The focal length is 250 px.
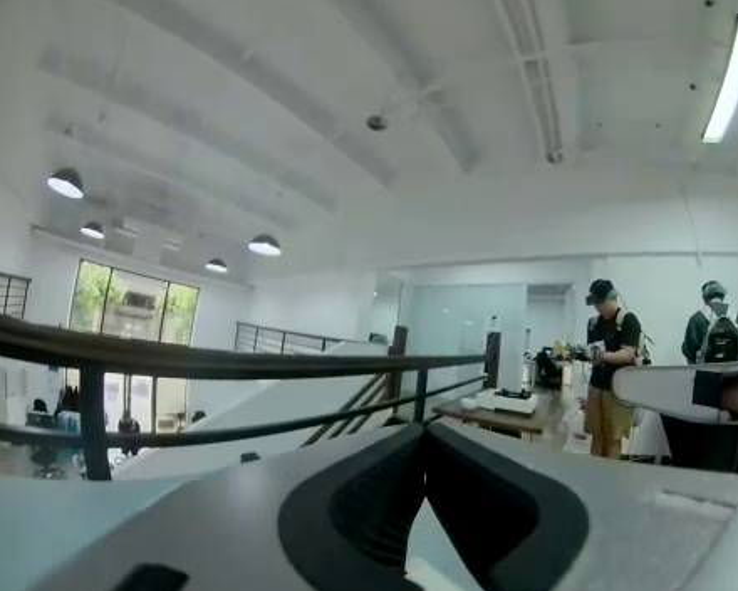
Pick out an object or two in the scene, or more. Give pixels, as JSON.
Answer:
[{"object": "cap", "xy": [601, 291]}, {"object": "dark railing", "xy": [143, 350]}]

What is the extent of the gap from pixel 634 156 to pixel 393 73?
290.3cm

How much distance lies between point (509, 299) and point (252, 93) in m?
4.927

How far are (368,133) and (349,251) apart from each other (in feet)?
6.602

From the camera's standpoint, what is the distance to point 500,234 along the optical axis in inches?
109.48

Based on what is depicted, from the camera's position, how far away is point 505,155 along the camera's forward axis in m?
2.791

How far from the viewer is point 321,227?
519.1 cm

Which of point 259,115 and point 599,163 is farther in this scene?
point 259,115

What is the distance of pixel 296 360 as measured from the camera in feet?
2.882

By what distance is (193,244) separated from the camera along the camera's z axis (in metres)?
5.945

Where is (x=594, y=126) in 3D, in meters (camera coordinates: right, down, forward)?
(2.344, -1.906, 1.740)

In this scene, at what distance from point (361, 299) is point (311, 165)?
2363 mm

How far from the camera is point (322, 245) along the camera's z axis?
5058mm

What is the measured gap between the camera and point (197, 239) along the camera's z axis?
19.642ft

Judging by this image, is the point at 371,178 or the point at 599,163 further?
the point at 371,178

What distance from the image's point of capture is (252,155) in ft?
12.125

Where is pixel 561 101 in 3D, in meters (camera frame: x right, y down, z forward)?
(1.730, -1.916, 1.607)
